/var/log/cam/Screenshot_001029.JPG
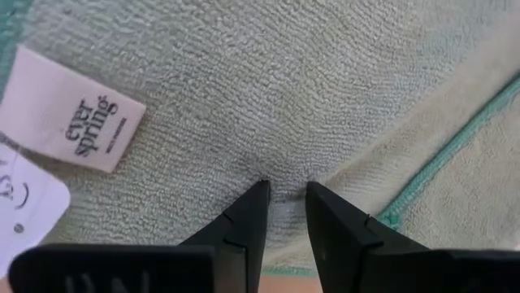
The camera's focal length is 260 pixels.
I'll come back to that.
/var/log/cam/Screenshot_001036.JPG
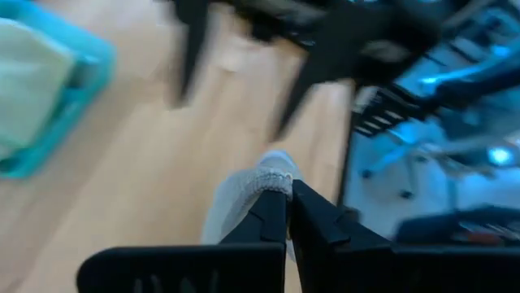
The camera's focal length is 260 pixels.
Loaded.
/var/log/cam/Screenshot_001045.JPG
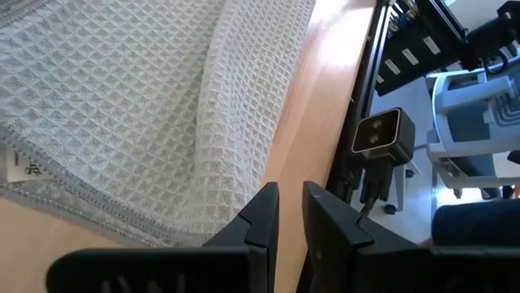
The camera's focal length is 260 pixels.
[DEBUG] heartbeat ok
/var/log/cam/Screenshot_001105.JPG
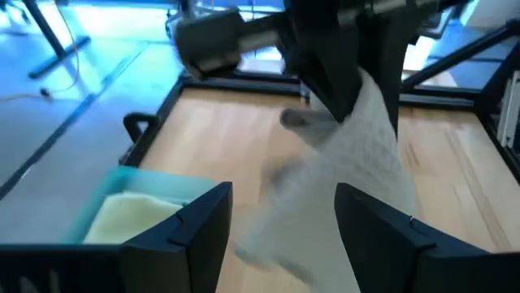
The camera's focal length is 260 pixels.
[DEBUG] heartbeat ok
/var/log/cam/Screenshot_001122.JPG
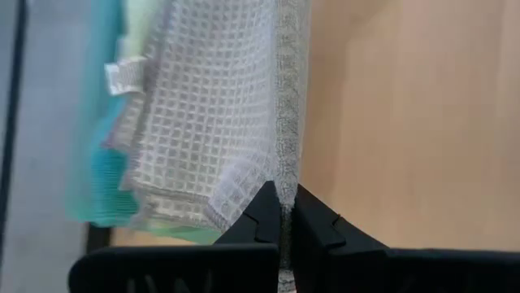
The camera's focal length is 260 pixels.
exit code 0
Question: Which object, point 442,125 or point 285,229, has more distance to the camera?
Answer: point 442,125

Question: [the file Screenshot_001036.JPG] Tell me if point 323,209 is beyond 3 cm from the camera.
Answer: Yes.

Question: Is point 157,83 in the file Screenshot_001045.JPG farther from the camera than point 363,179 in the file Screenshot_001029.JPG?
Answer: Yes.

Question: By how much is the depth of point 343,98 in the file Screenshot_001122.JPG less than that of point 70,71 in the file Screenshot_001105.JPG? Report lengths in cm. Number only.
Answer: 204.5

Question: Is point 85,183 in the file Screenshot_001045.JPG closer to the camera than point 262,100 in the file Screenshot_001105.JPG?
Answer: Yes.

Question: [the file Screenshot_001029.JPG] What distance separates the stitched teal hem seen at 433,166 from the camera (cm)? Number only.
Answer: 13.6

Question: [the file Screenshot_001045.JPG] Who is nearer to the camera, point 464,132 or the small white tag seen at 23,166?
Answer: small white tag seen at 23,166

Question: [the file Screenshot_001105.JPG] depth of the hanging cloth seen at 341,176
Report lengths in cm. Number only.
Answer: 14.2

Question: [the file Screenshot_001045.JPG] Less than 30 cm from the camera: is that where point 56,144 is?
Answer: Yes.

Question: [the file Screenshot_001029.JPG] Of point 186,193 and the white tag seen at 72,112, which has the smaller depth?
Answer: white tag seen at 72,112

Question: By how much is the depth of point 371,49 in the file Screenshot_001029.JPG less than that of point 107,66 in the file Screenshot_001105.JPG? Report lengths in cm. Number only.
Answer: 227.4

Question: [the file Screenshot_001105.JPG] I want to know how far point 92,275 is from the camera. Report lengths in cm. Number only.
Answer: 3.5

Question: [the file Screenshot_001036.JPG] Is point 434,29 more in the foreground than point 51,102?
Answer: Yes.

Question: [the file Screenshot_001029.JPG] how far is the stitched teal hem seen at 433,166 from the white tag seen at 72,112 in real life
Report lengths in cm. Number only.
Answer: 15.8

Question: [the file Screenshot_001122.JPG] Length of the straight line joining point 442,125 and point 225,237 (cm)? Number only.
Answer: 27.0

